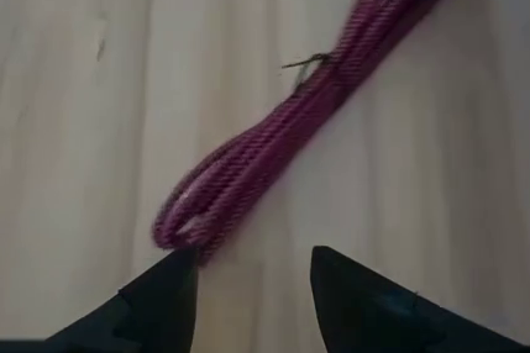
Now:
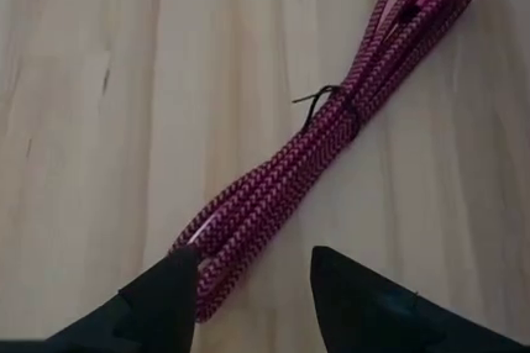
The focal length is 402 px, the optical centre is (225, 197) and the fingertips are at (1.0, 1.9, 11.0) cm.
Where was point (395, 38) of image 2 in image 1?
[381, 12]
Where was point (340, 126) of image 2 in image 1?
[327, 93]
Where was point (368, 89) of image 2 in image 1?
[356, 58]
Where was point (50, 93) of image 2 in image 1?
[45, 59]
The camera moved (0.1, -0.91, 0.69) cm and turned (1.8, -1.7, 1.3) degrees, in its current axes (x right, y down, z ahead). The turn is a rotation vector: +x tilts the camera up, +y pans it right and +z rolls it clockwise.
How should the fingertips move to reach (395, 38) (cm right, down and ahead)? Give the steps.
Same point in image 1: (381, 12)
Lens distortion: small, but the shift is too small to rely on once the turn is undone
Depth ≈ 14.1 cm
Right of the camera = (x - centre x) × depth / focal length = (395 - 225) × 14.1 / 402 = 6.0 cm
Down from the camera = (y - centre y) × depth / focal length = (38 - 197) × 14.1 / 402 = -5.6 cm
Offset = (right, down, depth) - fingertips = (6.0, -5.6, 14.1) - (1.0, 1.9, 11.0) = (5.0, -7.5, 3.1) cm
Would the fingertips close on that exact spot? no
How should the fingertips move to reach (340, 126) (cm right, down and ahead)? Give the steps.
Same point in image 1: (327, 93)
Lens distortion: small
Without the rotation = (327, 93) rotated by (-1.8, 1.7, -1.3) degrees = (337, 103)
Disparity in y = 103 - 126 = -23 px
Pixels from centre = 103 - 197 = -94 px
Depth = (focal length × move down - pixels from centre × move ahead) / disparity = (402 × (-0.91) - (-94) × 0.69) / (-23) = (-365.82 - (-64.86)) / (-23) = -300.96 / (-23) = 13.1 cm
Right of the camera = (x - centre x) × depth / focal length = (340 - 225) × 13.1 / 402 = 3.7 cm
Down from the camera = (y - centre y) × depth / focal length = (126 - 197) × 13.1 / 402 = -2.3 cm
Offset = (right, down, depth) - fingertips = (3.7, -2.3, 13.1) - (1.0, 1.9, 11.0) = (2.7, -4.2, 2.1) cm
Would the fingertips close on that exact spot? no
